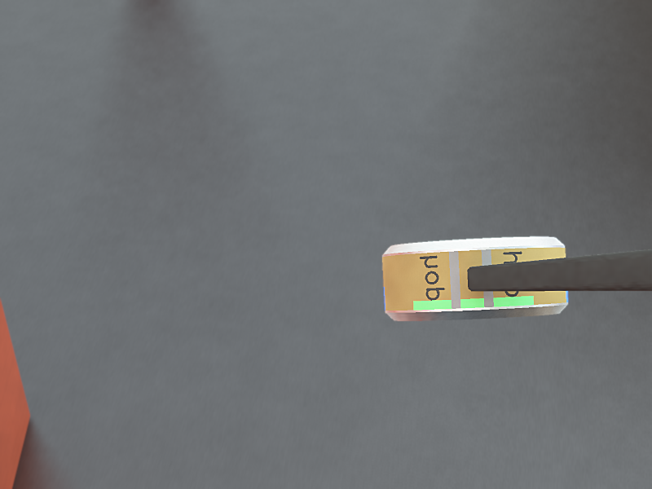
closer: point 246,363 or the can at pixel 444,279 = can at pixel 444,279
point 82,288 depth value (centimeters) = 198.7
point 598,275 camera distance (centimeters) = 46.7
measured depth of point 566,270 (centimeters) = 47.5
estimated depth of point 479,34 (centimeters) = 263.0
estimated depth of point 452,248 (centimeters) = 51.2
